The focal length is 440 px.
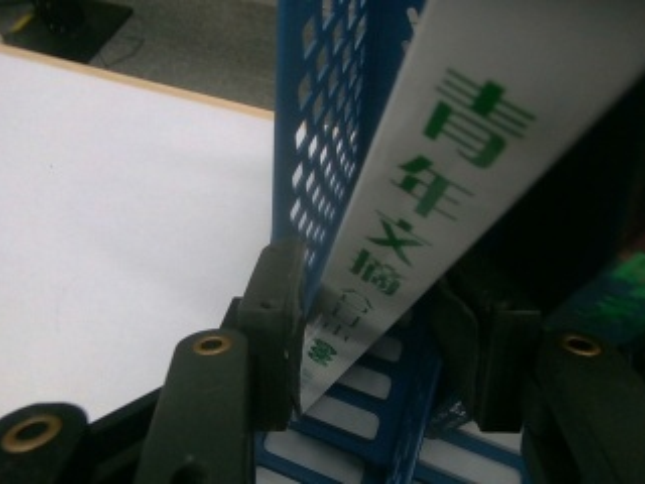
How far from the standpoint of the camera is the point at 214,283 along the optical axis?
0.983 ft

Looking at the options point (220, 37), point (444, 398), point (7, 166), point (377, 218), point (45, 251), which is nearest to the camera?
point (377, 218)

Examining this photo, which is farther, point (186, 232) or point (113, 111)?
point (113, 111)

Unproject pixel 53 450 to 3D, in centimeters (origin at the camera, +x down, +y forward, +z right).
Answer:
(2.4, 5.1, -3.2)

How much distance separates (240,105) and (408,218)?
0.346 metres

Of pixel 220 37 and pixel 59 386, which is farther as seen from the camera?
pixel 220 37

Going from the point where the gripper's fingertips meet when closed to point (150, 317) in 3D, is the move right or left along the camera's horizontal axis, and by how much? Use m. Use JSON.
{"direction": "left", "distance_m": 0.123}

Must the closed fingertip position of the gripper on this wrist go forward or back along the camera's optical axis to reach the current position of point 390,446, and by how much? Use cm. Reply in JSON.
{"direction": "forward", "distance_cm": 13.2}

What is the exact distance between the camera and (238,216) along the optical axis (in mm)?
325

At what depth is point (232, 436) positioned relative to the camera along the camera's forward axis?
0.168 feet

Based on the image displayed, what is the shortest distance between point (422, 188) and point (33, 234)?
340mm

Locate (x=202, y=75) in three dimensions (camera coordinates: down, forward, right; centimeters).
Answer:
(-51.5, 135.8, -37.0)

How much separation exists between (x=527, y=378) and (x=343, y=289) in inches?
1.56

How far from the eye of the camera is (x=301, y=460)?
0.242 metres

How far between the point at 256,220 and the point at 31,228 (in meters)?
0.166

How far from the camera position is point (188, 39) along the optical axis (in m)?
1.444

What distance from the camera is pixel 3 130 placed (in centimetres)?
37.1

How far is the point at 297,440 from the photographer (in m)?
0.248

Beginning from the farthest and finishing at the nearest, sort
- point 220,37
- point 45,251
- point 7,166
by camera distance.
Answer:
point 220,37 > point 7,166 > point 45,251

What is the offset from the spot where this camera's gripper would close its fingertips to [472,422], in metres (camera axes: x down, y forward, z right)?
(0.097, 0.138, 0.076)

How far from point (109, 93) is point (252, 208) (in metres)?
0.186

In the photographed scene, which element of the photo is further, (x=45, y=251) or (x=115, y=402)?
(x=45, y=251)

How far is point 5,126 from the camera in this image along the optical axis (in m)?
0.373

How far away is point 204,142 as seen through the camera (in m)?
0.362

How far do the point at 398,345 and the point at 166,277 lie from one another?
0.162m

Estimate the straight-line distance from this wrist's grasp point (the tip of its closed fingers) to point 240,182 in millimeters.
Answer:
246

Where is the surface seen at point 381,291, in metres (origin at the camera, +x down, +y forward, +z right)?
(0.010, 0.089, 0.012)
